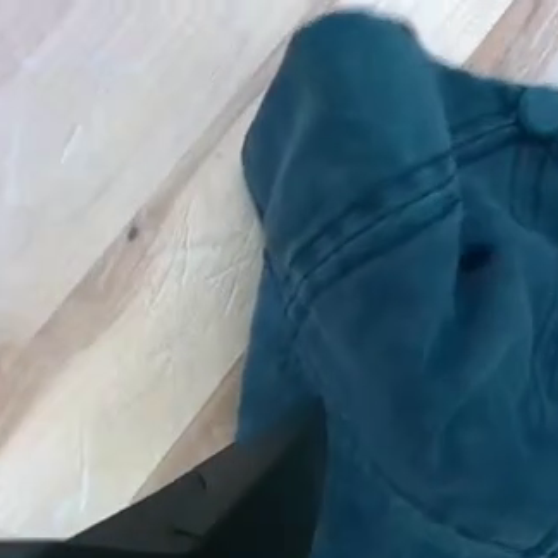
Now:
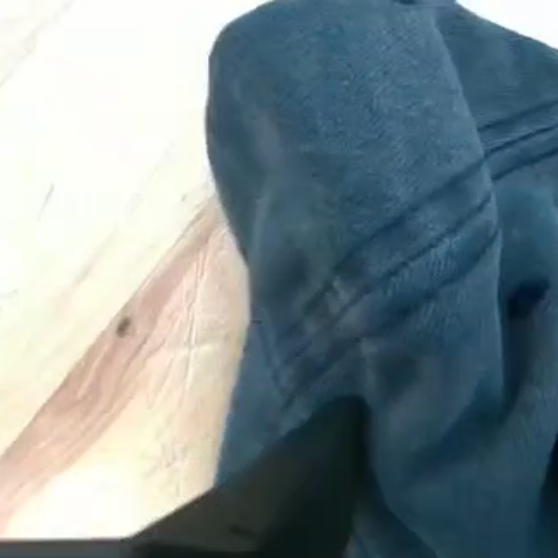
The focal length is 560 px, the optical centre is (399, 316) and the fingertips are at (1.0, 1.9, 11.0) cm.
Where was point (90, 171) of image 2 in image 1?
[106, 113]
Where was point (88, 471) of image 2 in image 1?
[104, 349]
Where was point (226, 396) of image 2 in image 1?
[216, 293]
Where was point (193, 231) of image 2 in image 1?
[188, 160]
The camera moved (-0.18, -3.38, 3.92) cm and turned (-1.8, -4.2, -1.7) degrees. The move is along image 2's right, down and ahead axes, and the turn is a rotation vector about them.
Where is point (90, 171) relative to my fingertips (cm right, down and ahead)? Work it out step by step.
Match in image 1: (106, 113)
Lens distortion: small
Corrected for the turn = (106, 113) rotated by (1.8, 4.2, 1.7) degrees = (159, 92)
Shift in y = 92 - 171 = -79 px
Pixels from centre = 92 - 316 = -224 px
Depth = (focal length * move down - pixels from centre * move ahead) / shift = (560 * (-3.38) - (-224) * 3.92) / (-79) = (-1892.8 - (-878.08)) / (-79) = -1014.72 / (-79) = 12.8 cm
Right of the camera = (x - centre x) * depth / focal length = (90 - 399) * 12.8 / 560 = -7.1 cm
Down from the camera = (y - centre y) * depth / focal length = (171 - 316) * 12.8 / 560 = -3.3 cm
From the fingertips = (right, down, depth) - fingertips = (-7.1, -3.3, 12.8) - (1.0, 1.9, 11.0) = (-8.1, -5.2, 1.8) cm
Between the fingers? no
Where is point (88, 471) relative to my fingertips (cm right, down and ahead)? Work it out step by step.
Match in image 1: (104, 349)
Lens distortion: small
Corrected for the turn = (104, 349) rotated by (1.8, 4.2, 1.7) degrees = (154, 323)
Shift in y = 323 - 471 = -148 px
Pixels from centre = 323 - 316 = 7 px
Depth = (focal length * move down - pixels from centre * move ahead) / shift = (560 * (-3.38) - 7 * 3.92) / (-148) = (-1892.8 - 27.44) / (-148) = -1920.24 / (-148) = 13.0 cm
Right of the camera = (x - centre x) * depth / focal length = (88 - 399) * 13.0 / 560 = -7.2 cm
Down from the camera = (y - centre y) * depth / focal length = (471 - 316) * 13.0 / 560 = 3.6 cm
From the fingertips = (right, down, depth) - fingertips = (-7.2, 3.6, 13.0) - (1.0, 1.9, 11.0) = (-8.2, 1.7, 2.0) cm
Between the fingers? no
